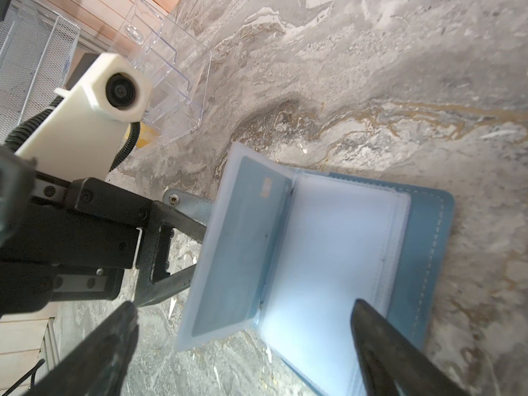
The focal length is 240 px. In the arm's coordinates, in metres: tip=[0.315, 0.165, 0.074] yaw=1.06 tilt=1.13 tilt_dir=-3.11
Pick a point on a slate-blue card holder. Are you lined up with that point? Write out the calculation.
Slate-blue card holder: pixel (425, 240)
Spot straight below the gripper: (309, 306)
Offset right in the picture ≈ 0.056 m
Offset up in the picture ≈ 0.025 m
Picture right, in the arm's axes = (cos(yaw), sin(yaw)) = (cos(1.06), sin(1.06)) = (0.489, 0.872)
Picture up, in the arm's axes = (-sin(yaw), cos(yaw)) = (-0.872, 0.489)
Move = offset right × picture right + offset up × picture up = 0.056 × (0.489, 0.872) + 0.025 × (-0.872, 0.489) = (0.006, 0.061) m
Target = tip + move = (0.315, 0.165) + (0.006, 0.061) = (0.321, 0.226) m
Length of the move = √(0.006² + 0.061²) = 0.061 m
Lined up (within 0.02 m)? 0.061 ≥ 0.02, so no
